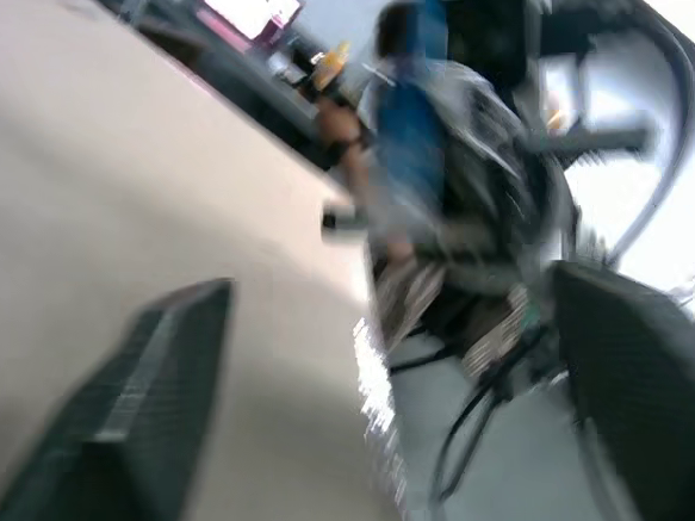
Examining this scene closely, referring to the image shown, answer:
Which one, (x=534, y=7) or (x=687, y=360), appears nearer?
(x=687, y=360)

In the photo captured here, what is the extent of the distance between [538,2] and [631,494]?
16.1 centimetres

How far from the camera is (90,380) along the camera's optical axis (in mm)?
62

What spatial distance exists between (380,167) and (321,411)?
13.7 cm

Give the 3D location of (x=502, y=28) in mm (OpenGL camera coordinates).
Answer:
(55, 83, -167)

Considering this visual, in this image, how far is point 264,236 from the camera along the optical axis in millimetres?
362

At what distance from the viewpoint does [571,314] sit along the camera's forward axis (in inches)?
3.56

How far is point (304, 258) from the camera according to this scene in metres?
0.382

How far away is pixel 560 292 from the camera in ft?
0.311

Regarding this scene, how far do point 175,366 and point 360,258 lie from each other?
0.402 metres

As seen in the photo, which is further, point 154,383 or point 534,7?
point 534,7

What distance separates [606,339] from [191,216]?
0.280 metres

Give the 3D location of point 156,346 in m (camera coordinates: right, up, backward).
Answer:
(-0.027, -0.012, -0.068)

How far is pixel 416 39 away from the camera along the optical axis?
168mm

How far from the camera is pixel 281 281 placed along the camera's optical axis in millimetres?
326

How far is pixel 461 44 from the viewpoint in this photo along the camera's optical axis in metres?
0.174

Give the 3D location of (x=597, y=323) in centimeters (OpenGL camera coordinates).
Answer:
(4.3, -1.1, -8.1)

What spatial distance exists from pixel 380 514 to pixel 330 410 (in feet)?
0.185

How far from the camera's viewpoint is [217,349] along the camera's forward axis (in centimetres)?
9.2

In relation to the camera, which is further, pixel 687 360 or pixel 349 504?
pixel 349 504

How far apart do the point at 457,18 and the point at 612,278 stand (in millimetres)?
128
